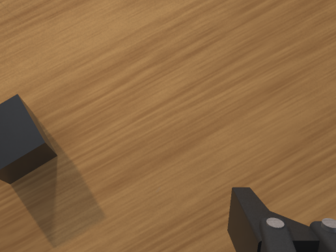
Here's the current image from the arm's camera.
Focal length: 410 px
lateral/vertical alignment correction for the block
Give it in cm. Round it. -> Move the gripper 4 cm to the left and 0 cm up.
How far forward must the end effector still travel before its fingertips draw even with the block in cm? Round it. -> I'd say 5 cm.
